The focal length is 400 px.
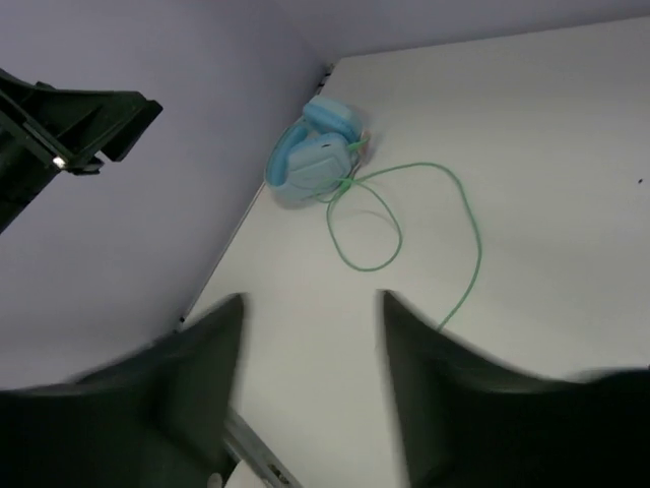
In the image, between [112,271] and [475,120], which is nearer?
[475,120]

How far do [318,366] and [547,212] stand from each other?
33.9 cm

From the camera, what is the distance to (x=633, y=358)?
33.8cm

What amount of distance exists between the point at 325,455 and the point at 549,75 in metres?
0.558

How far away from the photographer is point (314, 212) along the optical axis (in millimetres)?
695

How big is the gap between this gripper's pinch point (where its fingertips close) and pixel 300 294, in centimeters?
48.2

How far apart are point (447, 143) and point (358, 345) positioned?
0.311m

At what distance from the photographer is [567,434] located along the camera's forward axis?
0.134 feet

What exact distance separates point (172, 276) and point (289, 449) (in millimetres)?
457

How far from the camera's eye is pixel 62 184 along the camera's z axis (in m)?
0.666

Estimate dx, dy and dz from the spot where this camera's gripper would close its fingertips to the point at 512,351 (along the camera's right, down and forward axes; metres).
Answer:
(0.191, 0.085, 0.251)

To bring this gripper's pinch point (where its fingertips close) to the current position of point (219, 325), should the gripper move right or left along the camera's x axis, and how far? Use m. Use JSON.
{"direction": "left", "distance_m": 0.025}

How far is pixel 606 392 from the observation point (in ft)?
0.115

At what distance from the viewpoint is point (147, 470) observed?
7.1cm

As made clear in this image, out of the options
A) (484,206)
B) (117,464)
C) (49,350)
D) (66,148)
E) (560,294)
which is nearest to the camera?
(117,464)

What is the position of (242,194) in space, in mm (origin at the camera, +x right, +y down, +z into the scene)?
(-184, -114, 872)

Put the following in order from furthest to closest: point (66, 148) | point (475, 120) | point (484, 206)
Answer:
point (475, 120)
point (484, 206)
point (66, 148)

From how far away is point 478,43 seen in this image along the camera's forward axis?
631 millimetres

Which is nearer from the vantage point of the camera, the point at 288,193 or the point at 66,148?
the point at 66,148

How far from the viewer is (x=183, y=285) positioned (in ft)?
2.756

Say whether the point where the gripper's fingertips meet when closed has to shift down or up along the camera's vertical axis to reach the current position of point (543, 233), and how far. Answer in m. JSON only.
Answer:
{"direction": "up", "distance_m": 0.034}

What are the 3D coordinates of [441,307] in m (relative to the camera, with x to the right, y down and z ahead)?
(0.134, 0.071, 0.469)

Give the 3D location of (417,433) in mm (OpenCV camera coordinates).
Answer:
(21, 44, 93)

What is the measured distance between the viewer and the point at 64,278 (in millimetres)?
702

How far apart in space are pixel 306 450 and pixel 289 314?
197 millimetres

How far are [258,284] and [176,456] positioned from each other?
626 millimetres

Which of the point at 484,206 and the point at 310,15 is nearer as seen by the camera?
the point at 484,206
